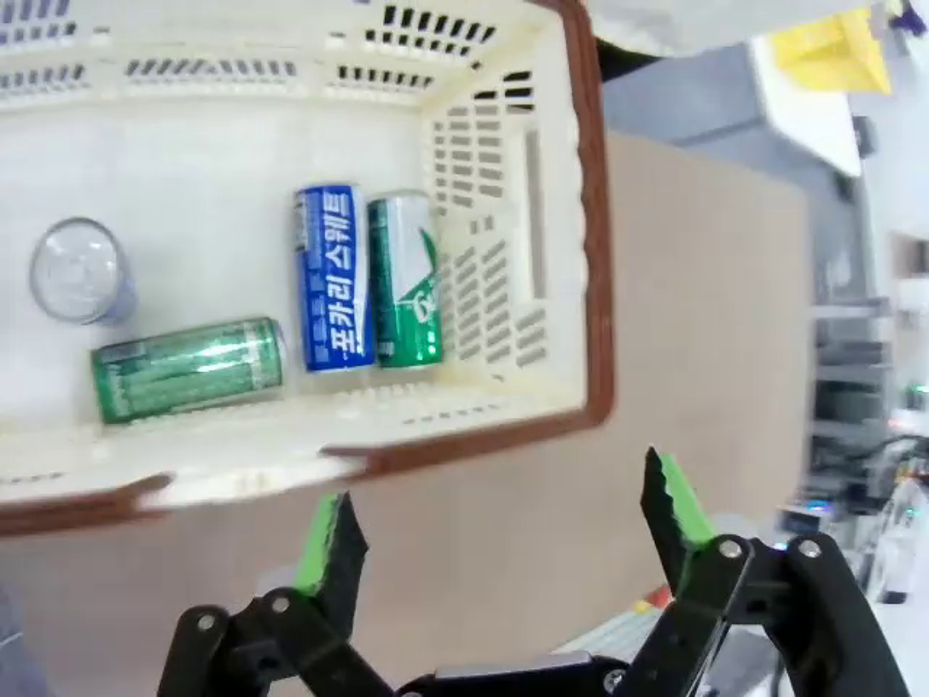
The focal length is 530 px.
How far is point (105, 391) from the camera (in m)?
0.27
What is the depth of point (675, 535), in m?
0.11
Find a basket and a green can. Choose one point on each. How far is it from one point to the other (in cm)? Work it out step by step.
Basket: at (172, 122), depth ≈ 32.4 cm
Green can: at (408, 323), depth ≈ 38.7 cm
Difference across the image ≈ 23.3 cm
Depth difference = 38.7 - 32.4 = 6.3 cm
Distance = √(difference across the image² + depth difference²) = √(23.3² + 6.3²) = 24.1 cm
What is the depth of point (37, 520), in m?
0.14
